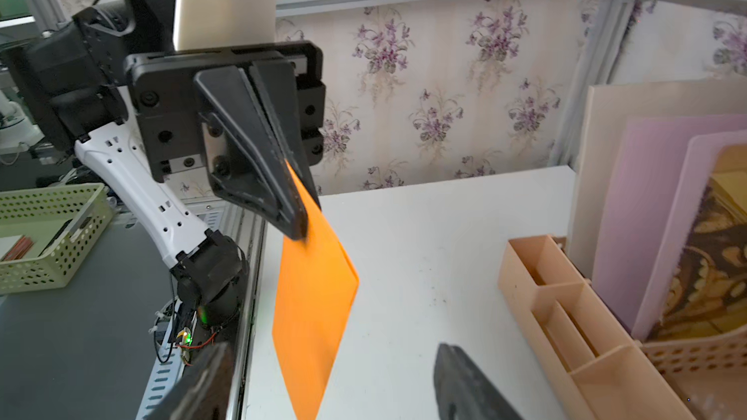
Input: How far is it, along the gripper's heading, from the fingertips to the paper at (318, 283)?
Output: About 0.035 metres along the axis.
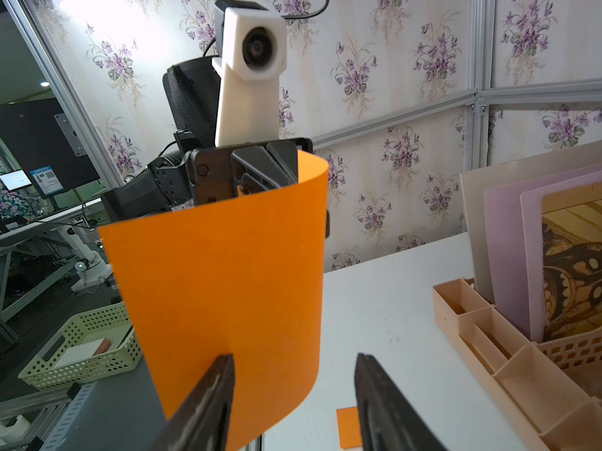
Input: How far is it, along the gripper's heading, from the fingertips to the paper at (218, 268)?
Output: About 0.009 metres along the axis.
